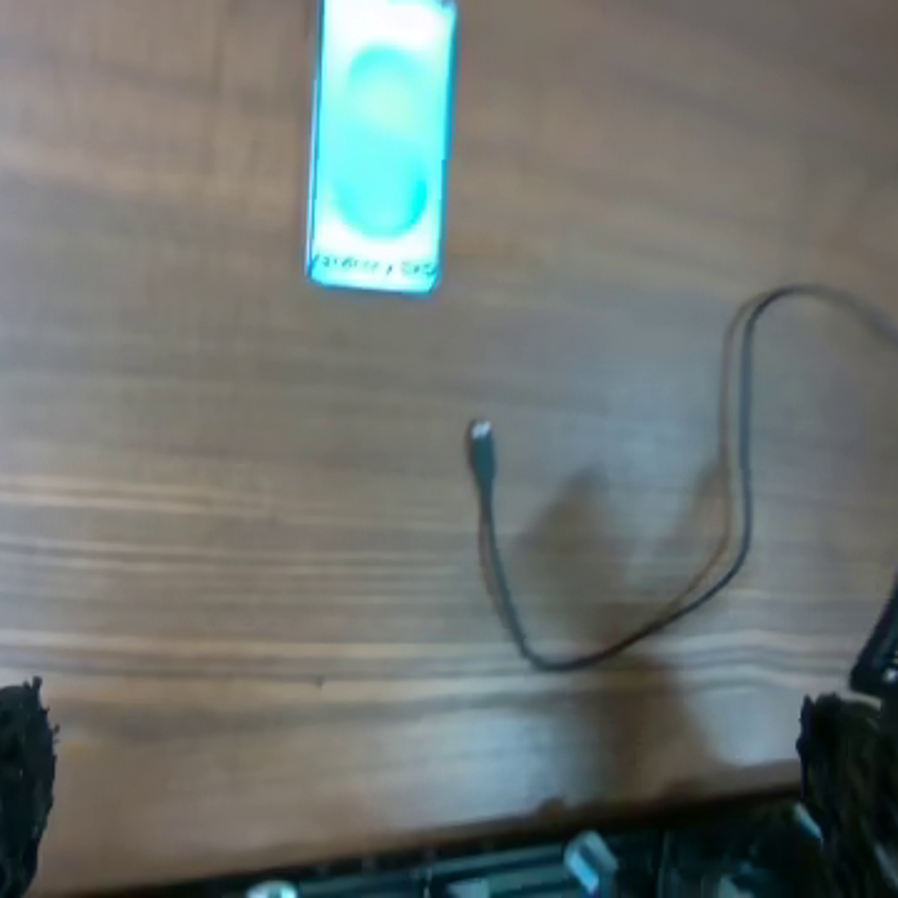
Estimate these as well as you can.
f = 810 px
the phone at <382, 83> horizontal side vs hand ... left
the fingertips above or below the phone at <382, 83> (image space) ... below
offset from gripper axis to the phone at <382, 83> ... left by 30 mm; up by 60 mm
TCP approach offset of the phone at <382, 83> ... 366 mm
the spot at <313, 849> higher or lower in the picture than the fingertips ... lower
